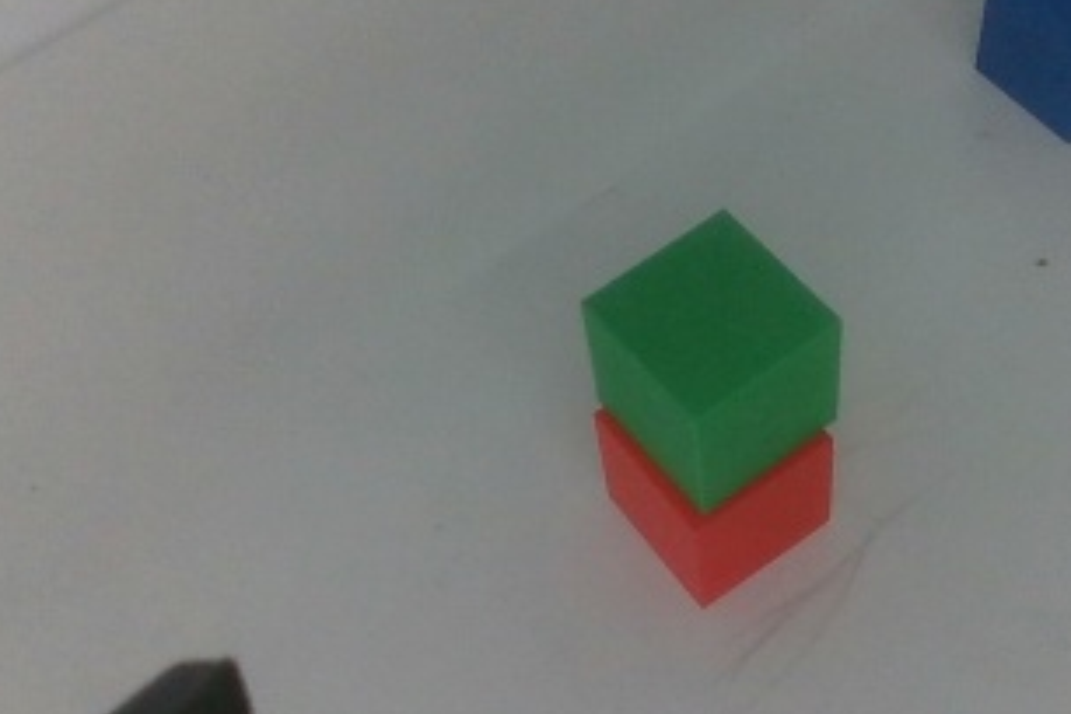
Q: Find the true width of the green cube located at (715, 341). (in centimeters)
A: 6.4
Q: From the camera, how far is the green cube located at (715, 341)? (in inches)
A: 15.8
